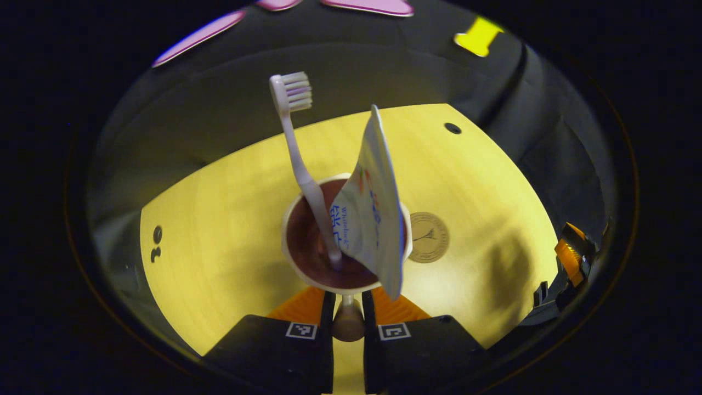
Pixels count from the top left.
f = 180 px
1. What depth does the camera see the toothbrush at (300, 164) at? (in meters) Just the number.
0.081
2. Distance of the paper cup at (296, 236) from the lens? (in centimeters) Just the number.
9.9
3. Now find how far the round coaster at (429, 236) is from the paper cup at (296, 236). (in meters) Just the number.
0.233
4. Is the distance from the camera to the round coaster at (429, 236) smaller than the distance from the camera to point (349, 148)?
yep
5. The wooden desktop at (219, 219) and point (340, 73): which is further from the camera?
wooden desktop at (219, 219)
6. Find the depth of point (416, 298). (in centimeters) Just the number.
21.6
